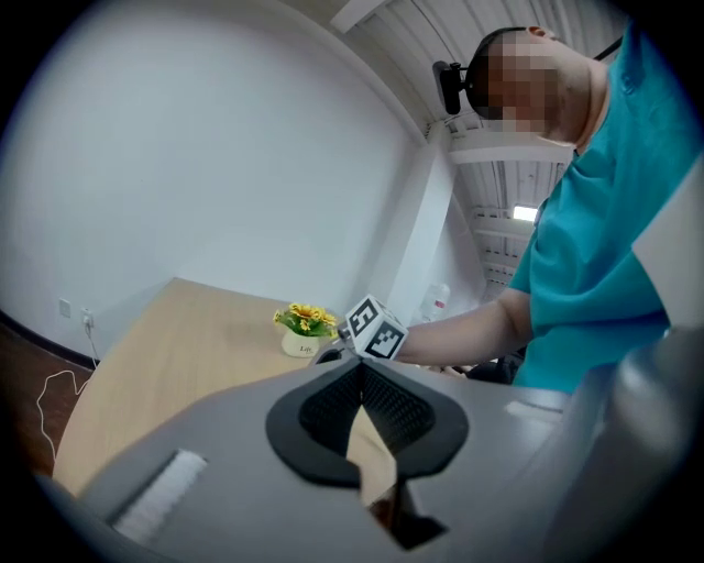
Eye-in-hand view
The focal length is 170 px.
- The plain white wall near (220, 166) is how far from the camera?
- It's 59.6 cm away.
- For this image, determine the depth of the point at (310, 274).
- I'd estimate 107.7 cm.
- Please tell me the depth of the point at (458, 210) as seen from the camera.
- Around 216.9 cm.
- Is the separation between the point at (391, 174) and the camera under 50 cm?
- No
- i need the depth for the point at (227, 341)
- About 40.7 cm.
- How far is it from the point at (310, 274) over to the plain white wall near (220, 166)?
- Straight line: 80.7 cm.
